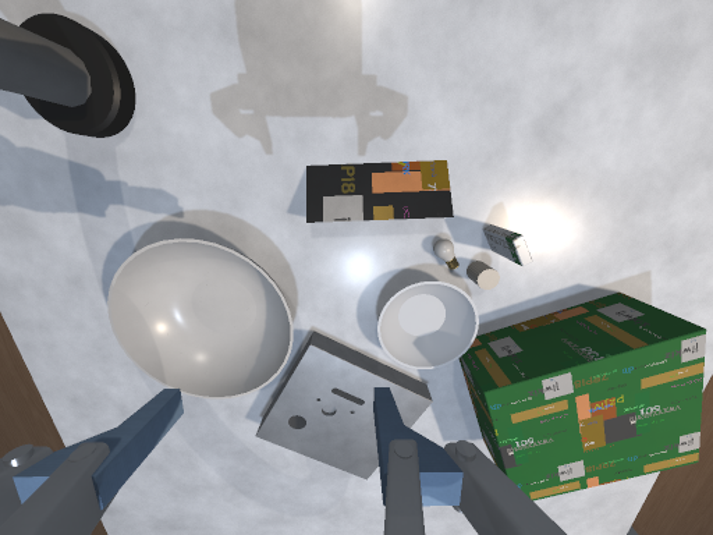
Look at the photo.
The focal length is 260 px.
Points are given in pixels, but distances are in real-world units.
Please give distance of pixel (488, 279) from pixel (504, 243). ~0.044 m
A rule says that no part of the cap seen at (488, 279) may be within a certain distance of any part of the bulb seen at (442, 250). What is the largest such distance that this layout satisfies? ~0.016 m
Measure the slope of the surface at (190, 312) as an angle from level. ~7 deg
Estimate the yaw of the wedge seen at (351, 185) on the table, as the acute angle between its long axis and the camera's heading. ~88 deg
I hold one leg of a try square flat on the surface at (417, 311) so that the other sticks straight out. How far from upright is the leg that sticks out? ~0 deg
